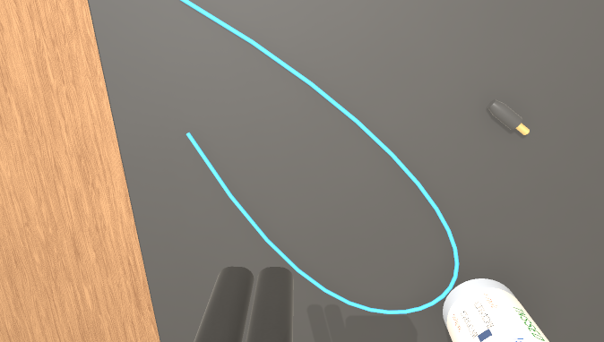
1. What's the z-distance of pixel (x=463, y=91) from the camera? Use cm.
34.4 cm
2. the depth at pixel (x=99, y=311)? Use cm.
144.0 cm
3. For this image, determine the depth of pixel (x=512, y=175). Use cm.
35.8 cm
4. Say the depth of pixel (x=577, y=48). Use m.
0.331 m
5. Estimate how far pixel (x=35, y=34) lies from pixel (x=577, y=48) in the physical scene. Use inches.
52.6 in
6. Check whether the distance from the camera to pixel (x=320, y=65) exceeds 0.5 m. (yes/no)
No
